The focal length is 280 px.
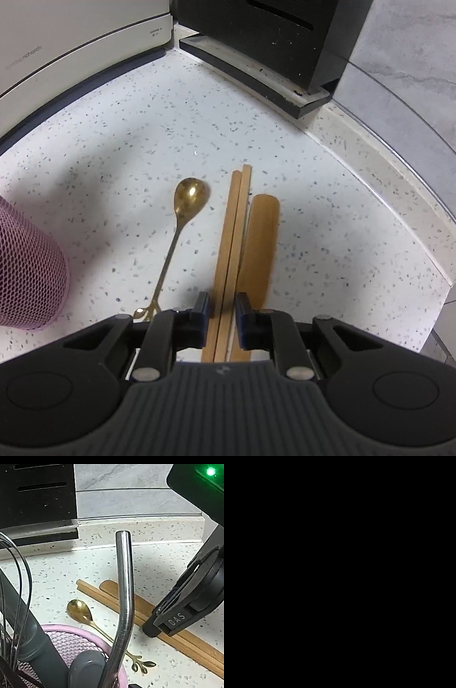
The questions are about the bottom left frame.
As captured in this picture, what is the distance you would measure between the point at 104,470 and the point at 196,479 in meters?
0.25

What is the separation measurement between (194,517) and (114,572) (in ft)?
0.55

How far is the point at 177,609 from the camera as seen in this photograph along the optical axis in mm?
190

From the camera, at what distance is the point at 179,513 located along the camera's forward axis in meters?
0.43

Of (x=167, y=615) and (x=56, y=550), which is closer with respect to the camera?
(x=167, y=615)

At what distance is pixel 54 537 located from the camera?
34.9cm

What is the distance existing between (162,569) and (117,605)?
10.2cm

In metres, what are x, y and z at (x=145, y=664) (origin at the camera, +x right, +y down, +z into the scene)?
(0.033, 0.082, 0.259)

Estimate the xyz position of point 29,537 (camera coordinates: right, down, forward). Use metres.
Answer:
(-0.101, -0.050, 0.340)

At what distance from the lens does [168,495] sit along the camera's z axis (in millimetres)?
407

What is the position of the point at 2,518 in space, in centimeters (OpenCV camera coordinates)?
(-12.7, -7.2, 31.6)

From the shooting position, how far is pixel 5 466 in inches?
11.04

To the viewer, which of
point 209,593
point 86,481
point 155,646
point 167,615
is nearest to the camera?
point 209,593

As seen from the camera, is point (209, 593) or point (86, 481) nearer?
point (209, 593)

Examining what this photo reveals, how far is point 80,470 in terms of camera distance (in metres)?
0.36

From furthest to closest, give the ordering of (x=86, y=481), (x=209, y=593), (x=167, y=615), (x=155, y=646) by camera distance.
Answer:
(x=86, y=481) → (x=155, y=646) → (x=167, y=615) → (x=209, y=593)

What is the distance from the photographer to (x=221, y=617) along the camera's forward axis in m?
0.32

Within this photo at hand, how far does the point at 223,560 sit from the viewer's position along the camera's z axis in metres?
0.16

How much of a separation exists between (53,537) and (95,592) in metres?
0.09

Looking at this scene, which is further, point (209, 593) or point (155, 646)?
point (155, 646)

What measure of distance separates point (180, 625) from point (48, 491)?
0.21 metres

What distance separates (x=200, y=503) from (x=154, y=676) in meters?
0.17

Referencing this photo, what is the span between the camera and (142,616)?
30.3 cm
